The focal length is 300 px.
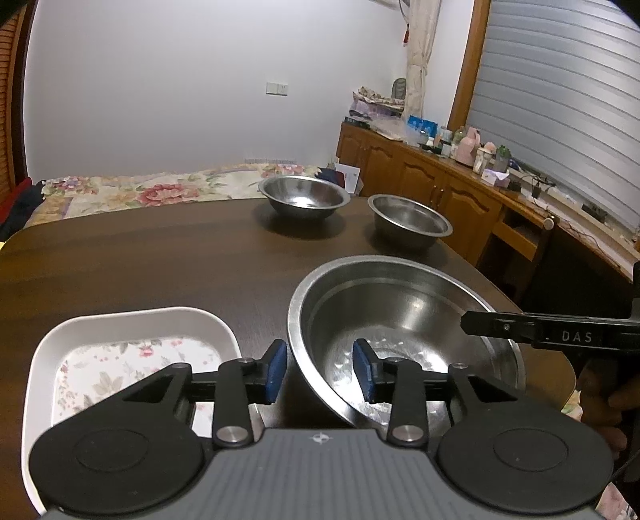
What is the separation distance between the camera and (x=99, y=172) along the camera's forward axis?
5.178ft

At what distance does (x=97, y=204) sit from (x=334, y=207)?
102.6 centimetres

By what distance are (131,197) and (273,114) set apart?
137.3 cm

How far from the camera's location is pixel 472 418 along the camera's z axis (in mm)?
62

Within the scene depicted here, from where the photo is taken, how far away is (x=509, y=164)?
4.655ft

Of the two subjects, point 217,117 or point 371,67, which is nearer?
point 217,117

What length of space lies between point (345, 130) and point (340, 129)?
2.91 inches

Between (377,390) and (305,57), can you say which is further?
(305,57)

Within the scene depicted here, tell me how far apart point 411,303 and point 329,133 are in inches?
91.45

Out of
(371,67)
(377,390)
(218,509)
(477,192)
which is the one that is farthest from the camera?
(371,67)

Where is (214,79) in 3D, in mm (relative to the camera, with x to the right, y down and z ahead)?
(-738, -1366, 1599)

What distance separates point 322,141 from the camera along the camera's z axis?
88.48 inches

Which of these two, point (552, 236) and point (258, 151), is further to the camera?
point (258, 151)

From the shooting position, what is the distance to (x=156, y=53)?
1.290 meters

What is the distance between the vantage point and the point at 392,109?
1.969 meters

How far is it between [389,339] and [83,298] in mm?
288

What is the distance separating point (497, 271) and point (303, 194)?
4.529 ft

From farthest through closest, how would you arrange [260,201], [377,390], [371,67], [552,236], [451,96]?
[371,67]
[451,96]
[552,236]
[260,201]
[377,390]

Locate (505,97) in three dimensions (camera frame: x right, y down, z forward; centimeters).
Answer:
(116.3, -116.6, 137.4)

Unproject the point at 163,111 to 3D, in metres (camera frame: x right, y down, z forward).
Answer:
(-1.079, -1.141, 1.572)

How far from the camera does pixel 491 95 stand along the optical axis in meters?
1.455

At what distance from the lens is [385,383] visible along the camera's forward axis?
0.099 meters

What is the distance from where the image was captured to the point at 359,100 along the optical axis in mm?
2017
